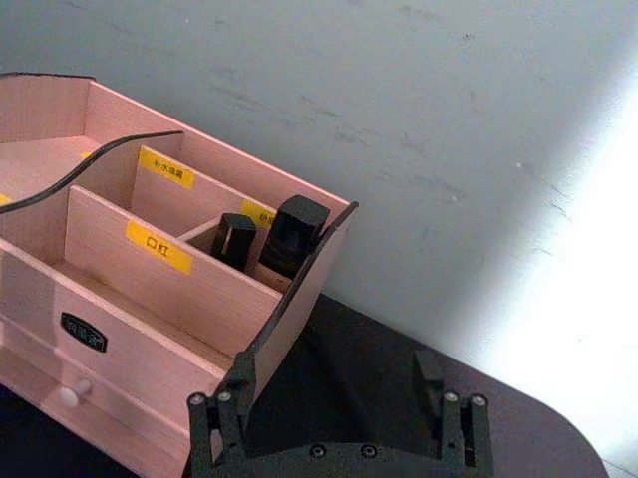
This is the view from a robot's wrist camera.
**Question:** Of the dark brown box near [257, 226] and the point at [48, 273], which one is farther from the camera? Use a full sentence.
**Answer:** I can't answer that: there isn't a dark brown box in the photo.

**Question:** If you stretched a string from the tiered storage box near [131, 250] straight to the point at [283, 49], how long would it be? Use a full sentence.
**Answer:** A straight line from the tiered storage box near [131, 250] to the point at [283, 49] would be 24.3 centimeters long.

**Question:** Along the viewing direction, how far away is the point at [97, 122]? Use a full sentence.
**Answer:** Along the camera's viewing axis, the point at [97, 122] is 36.8 centimeters out.

